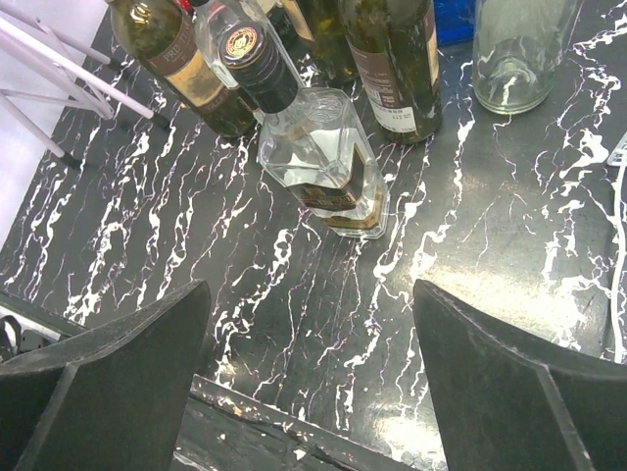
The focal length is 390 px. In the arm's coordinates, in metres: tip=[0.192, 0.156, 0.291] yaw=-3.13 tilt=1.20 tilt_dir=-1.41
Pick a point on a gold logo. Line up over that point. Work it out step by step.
Gold logo: pixel (242, 39)
Spot straight below the gripper: (409, 335)
Offset right in the image ≈ -0.037 m
Offset up in the image ≈ 0.134 m
Image right, in the arm's axes = (cos(yaw), sin(yaw)) = (cos(-3.13), sin(-3.13)) = (-1.000, -0.012)
Image up, in the arm's axes = (-sin(yaw), cos(yaw)) = (0.012, -1.000)
Move = offset right × image right + offset up × image up = -0.037 × (-1.000, -0.012) + 0.134 × (0.012, -1.000) = (0.039, -0.134) m
Goal = tip + move = (0.192, 0.156) + (0.039, -0.134) = (0.231, 0.022) m
Distance to move = √(0.039² + (-0.134)²) = 0.140 m
Already lined up (within 0.02 m)? 0.140 ≥ 0.02, so no
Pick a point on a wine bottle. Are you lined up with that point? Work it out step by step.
Wine bottle: pixel (153, 29)
Spot straight below the gripper: (409, 335)
Offset right in the image ≈ -0.200 m
Offset up in the image ≈ 0.284 m
Image right, in the arm's axes = (cos(yaw), sin(yaw)) = (cos(-3.13), sin(-3.13)) = (-1.000, -0.012)
Image up, in the arm's axes = (-sin(yaw), cos(yaw)) = (0.012, -1.000)
Move = offset right × image right + offset up × image up = -0.200 × (-1.000, -0.012) + 0.284 × (0.012, -1.000) = (0.203, -0.282) m
Goal = tip + move = (0.192, 0.156) + (0.203, -0.282) = (0.395, -0.126) m
Distance to move = √(0.203² + (-0.282)²) = 0.347 m
Lined up (within 0.02 m)? 0.347 ≥ 0.02, so no
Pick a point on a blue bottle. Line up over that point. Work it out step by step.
Blue bottle: pixel (454, 14)
Spot straight below the gripper: (409, 335)
Offset right in the image ≈ 0.083 m
Offset up in the image ≈ 0.346 m
Image right, in the arm's axes = (cos(yaw), sin(yaw)) = (cos(-3.13), sin(-3.13)) = (-1.000, -0.012)
Image up, in the arm's axes = (-sin(yaw), cos(yaw)) = (0.012, -1.000)
Move = offset right × image right + offset up × image up = 0.083 × (-1.000, -0.012) + 0.346 × (0.012, -1.000) = (-0.079, -0.347) m
Goal = tip + move = (0.192, 0.156) + (-0.079, -0.347) = (0.113, -0.191) m
Distance to move = √((-0.079)² + (-0.347)²) = 0.356 m
Already lined up (within 0.02 m)? 0.356 ≥ 0.02, so no
